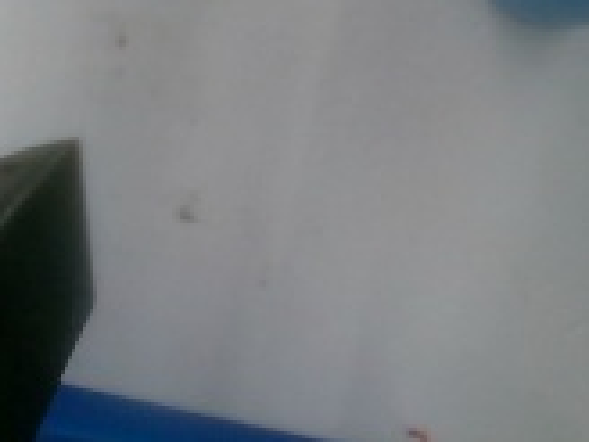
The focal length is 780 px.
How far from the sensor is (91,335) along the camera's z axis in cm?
34.0

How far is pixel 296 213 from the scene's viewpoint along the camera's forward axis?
1.053 ft

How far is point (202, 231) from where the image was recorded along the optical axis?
326 millimetres

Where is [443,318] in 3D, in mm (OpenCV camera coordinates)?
(61, 39, 325)

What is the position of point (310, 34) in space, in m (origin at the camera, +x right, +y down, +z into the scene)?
(0.006, -0.074, 0.305)

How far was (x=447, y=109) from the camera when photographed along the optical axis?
30.7cm

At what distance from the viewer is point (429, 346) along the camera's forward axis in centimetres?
32.8

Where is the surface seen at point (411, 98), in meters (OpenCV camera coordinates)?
(0.046, -0.049, 0.307)

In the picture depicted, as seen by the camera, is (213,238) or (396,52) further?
(213,238)

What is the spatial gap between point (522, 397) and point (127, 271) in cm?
17.3

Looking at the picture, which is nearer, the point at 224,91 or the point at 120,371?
the point at 224,91

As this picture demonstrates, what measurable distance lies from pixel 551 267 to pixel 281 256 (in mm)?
109

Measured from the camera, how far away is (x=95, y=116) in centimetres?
31.9

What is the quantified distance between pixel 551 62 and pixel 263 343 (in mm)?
163

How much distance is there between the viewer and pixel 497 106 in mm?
305

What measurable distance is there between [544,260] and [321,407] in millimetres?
111

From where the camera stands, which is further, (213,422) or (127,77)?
(213,422)

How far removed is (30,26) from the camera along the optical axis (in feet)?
1.028

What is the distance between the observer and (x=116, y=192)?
1.068 ft

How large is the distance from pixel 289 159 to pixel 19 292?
235 millimetres

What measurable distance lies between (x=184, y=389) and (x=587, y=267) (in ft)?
0.574
